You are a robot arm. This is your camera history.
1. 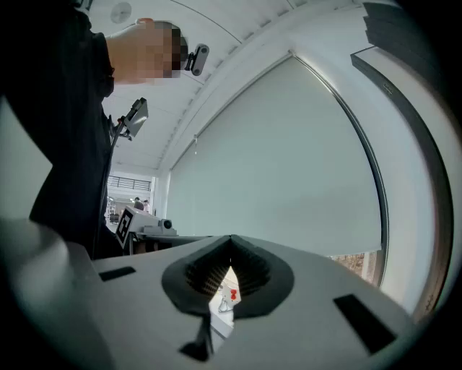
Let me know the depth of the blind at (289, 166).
Roughly 64.7 centimeters.
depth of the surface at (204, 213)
Roughly 128.1 centimeters from the viewpoint.
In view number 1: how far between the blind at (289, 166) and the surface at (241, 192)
Just about 43.6 centimeters.
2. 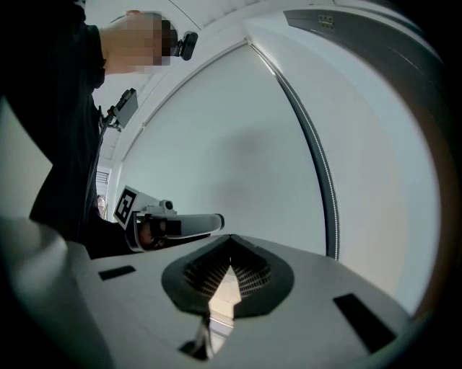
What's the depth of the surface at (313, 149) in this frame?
The camera is 30.4 centimeters from the surface at (313, 149).
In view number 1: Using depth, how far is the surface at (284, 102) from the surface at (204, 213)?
I get 137.9 centimeters.
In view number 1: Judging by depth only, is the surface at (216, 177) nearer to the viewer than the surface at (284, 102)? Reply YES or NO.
NO.
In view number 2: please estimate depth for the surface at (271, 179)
Depth: 37.2 centimeters.
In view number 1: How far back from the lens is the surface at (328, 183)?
Its depth is about 47.3 centimeters.
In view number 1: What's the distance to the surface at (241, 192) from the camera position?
Depth: 91.5 centimeters.
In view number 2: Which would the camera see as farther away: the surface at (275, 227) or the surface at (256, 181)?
The surface at (256, 181), it's more distant.
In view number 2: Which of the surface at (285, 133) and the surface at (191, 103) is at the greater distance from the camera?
The surface at (191, 103) is further.
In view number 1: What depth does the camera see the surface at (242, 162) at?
Roughly 93.9 centimeters.
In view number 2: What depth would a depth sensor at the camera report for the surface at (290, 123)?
Maybe 35.7 centimeters.
